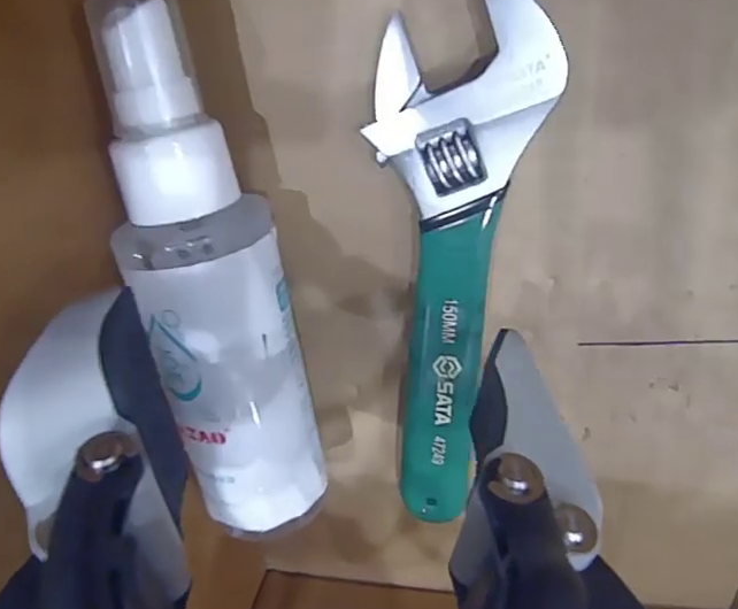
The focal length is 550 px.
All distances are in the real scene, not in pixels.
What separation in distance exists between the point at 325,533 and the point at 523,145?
0.162m

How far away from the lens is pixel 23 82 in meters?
0.120

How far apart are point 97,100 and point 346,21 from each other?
0.069m

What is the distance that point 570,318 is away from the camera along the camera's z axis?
15.5cm

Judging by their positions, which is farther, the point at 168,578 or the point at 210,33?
the point at 210,33

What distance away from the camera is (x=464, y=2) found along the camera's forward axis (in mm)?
126

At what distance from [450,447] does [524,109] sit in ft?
0.327

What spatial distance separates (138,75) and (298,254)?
2.47 inches

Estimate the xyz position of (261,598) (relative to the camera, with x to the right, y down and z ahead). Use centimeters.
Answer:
(-4.6, 12.7, 22.7)

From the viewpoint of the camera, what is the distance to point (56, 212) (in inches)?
5.12

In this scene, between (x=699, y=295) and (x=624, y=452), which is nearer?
(x=699, y=295)

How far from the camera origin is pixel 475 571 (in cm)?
8.8

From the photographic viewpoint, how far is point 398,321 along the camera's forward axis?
0.540ft

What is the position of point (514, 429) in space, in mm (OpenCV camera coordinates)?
(28, 24, 107)

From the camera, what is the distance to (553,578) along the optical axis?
77 mm

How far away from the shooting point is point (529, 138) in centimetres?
13.4
